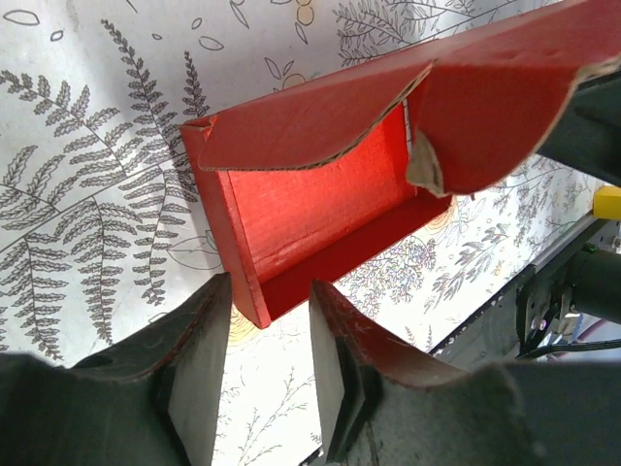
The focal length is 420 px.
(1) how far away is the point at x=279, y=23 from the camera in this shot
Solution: Approximately 16.6 centimeters
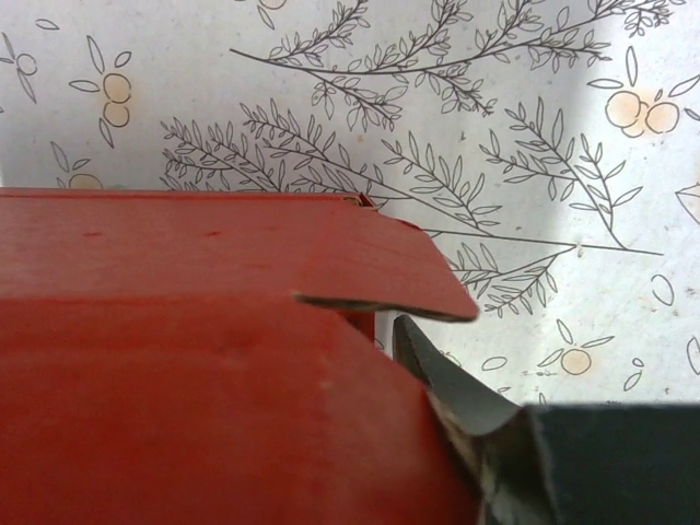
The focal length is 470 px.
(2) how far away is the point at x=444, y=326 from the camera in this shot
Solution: Approximately 15.3 centimeters
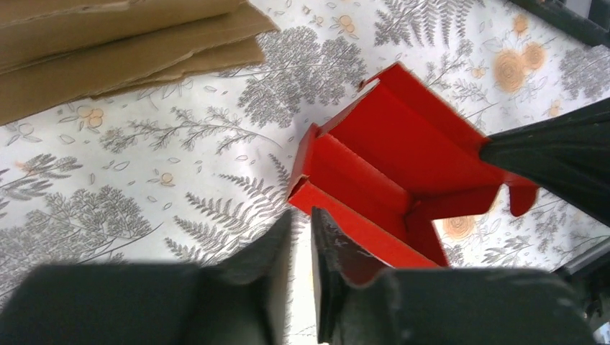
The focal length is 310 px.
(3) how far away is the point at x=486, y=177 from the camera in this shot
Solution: Approximately 21.6 centimeters
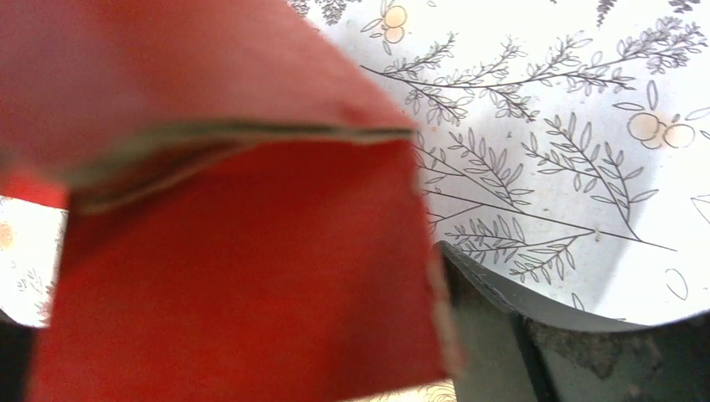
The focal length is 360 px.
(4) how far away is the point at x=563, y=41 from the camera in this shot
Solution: Approximately 13.3 centimeters
